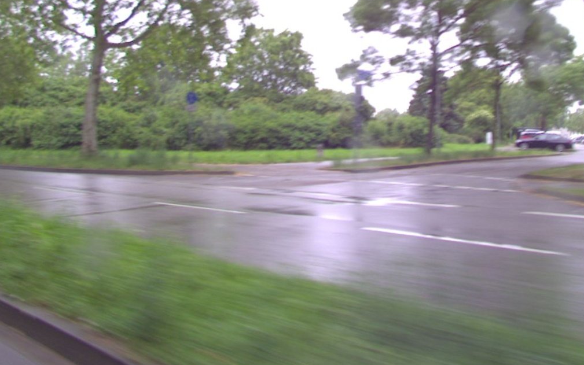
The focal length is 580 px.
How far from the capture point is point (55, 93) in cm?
5911

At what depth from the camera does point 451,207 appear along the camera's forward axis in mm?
10833

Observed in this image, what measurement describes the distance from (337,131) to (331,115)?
10.7 ft

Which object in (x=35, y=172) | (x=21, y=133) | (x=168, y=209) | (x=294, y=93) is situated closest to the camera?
(x=168, y=209)

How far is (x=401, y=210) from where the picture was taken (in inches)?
413

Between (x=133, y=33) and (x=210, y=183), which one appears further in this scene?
(x=133, y=33)

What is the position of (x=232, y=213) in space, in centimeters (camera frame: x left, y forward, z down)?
(105, 1098, 54)

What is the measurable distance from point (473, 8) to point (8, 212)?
857 inches

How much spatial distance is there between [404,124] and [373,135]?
8.55 ft

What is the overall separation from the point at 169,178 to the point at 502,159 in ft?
58.8

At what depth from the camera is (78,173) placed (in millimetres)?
22308

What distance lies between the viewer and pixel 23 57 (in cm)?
3447

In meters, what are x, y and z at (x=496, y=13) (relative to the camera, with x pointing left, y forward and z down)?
(-8.14, 21.70, -6.52)

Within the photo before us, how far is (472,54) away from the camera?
29283mm

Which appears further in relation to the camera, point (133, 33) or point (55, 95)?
point (55, 95)

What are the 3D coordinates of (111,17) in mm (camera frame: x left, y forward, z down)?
(7020, 23328, -6321)

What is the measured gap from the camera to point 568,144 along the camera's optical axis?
4387cm

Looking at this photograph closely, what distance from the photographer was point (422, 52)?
2958 cm

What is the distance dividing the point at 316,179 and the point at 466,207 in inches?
342

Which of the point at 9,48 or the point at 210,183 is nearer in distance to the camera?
the point at 210,183

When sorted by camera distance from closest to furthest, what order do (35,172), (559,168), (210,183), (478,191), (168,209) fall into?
(168,209)
(478,191)
(210,183)
(559,168)
(35,172)

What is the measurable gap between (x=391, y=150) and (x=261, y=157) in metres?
10.0

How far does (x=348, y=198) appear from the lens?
12825mm
